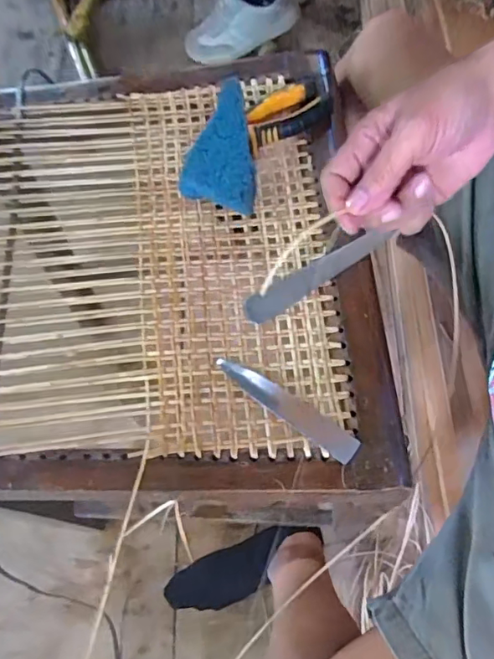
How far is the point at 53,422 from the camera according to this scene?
440mm

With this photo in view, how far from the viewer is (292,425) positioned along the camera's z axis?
419 millimetres

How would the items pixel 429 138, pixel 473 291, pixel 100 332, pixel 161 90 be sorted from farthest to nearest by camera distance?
pixel 161 90 → pixel 473 291 → pixel 100 332 → pixel 429 138

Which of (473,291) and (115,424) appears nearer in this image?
(115,424)

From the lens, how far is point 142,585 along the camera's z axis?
76.3 cm

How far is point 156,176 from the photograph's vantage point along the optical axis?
55.3 centimetres

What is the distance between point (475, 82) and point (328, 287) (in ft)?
0.623

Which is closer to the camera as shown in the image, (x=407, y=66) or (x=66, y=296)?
(x=66, y=296)

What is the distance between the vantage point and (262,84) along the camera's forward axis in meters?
0.599

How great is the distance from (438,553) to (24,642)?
66.2 cm

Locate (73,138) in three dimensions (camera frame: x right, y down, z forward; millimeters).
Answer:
(-174, -187, 583)

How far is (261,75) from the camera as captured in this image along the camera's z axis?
60.0cm

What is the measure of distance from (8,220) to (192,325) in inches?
8.45

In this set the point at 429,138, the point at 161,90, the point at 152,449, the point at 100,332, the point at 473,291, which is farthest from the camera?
the point at 161,90

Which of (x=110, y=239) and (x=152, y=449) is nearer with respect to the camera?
(x=152, y=449)

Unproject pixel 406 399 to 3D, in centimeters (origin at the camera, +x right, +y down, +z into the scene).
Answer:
(27.9, 12.7, 86.4)

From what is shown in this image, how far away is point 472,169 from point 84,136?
39.1 cm

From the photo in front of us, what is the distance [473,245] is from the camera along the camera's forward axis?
21.29 inches

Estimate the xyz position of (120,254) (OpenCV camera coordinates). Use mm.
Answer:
(-116, -64, 514)

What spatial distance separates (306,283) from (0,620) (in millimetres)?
705

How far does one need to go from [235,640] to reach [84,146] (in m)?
0.677

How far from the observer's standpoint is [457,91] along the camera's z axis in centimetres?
35.7

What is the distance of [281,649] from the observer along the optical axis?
45.6cm
